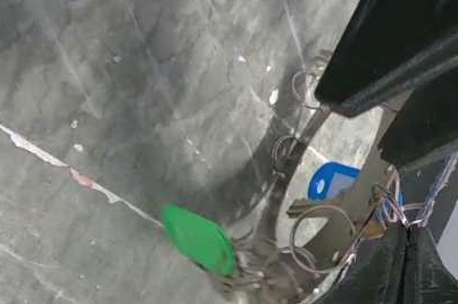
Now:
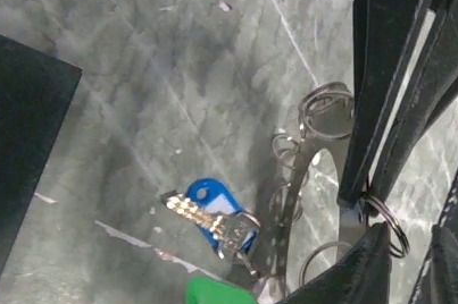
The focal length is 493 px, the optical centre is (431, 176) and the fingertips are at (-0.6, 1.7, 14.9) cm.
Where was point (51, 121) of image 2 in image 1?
out of view
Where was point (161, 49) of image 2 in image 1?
out of view
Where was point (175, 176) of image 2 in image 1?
[108, 87]
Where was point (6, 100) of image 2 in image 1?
out of view
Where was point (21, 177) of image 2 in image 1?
out of view
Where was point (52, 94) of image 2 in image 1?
out of view
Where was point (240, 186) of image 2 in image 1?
[184, 113]
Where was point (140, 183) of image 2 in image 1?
[63, 87]
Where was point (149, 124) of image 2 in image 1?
[84, 18]
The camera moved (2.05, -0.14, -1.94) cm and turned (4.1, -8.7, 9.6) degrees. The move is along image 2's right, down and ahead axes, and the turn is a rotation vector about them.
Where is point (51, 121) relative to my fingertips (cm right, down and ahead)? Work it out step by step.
In image 1: out of view, so can't triangulate
Depth by eye ≈ 16.4 cm
Right of the camera ≈ -12.8 cm
Down from the camera ≈ -1.9 cm
From the fingertips = (right, down, depth) - fingertips = (-12.8, -1.9, 16.4) - (-0.6, 1.7, 14.9) = (-12.2, -3.6, 1.5) cm
Would the fingertips close on that exact spot? no
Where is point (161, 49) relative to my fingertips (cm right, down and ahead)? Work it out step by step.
In image 1: out of view, so can't triangulate
Depth by eye ≈ 21.7 cm
Right of the camera ≈ -12.0 cm
Down from the camera ≈ -5.7 cm
From the fingertips = (right, down, depth) - fingertips = (-12.0, -5.7, 21.7) - (-0.6, 1.7, 14.9) = (-11.4, -7.4, 6.8) cm
Would the fingertips close on that exact spot? no
